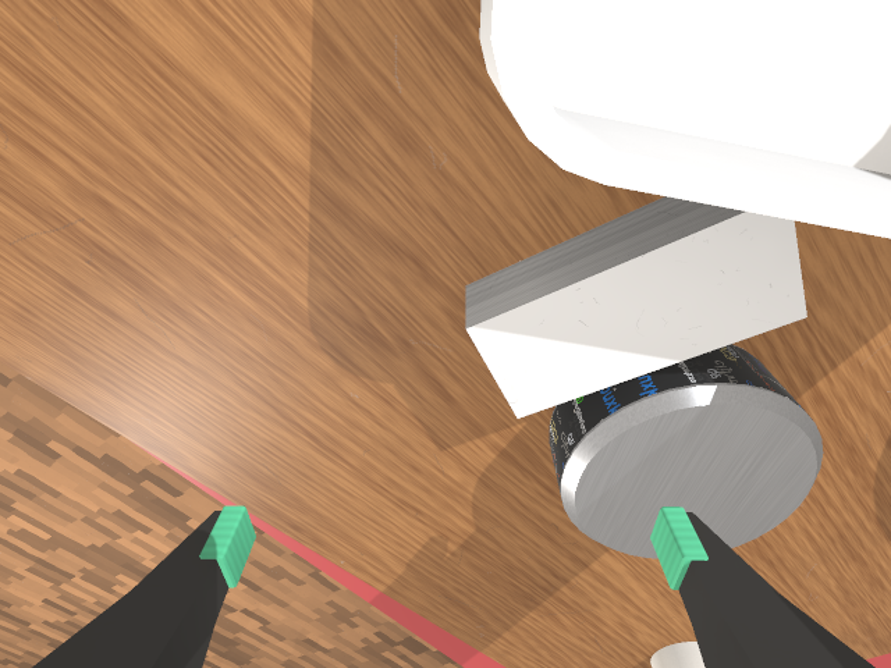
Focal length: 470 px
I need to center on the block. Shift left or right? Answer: right
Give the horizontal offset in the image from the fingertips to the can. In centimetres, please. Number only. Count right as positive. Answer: 7
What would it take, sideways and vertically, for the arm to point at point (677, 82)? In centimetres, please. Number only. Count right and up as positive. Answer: 6, 10
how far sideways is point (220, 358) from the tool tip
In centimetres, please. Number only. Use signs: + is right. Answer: -9
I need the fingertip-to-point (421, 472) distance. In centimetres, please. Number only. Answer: 9
